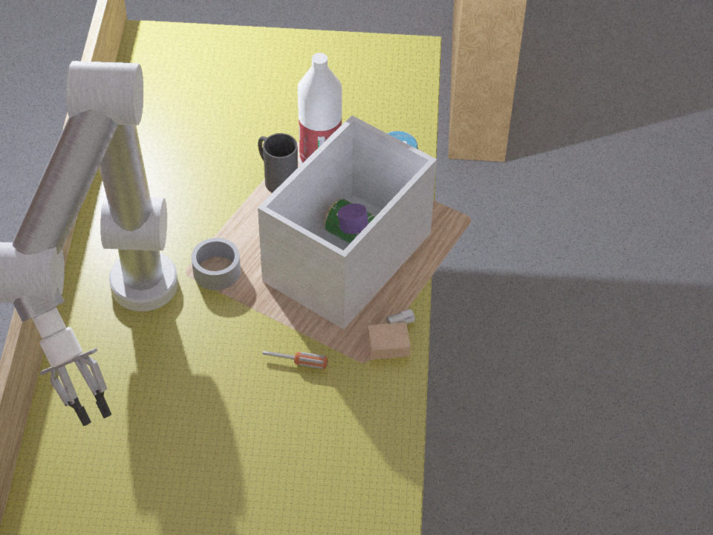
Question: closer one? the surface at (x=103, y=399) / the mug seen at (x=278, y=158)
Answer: The surface at (x=103, y=399)

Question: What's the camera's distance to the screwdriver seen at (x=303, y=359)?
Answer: 2.69 m

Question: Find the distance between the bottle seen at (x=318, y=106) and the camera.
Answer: 2.83 m

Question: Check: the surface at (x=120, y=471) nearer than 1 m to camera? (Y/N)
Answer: N

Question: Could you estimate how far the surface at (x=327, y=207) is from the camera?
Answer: 2.91 m

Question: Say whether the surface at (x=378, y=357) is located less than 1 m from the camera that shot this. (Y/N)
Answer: N

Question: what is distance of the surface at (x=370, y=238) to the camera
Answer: 2.66 m

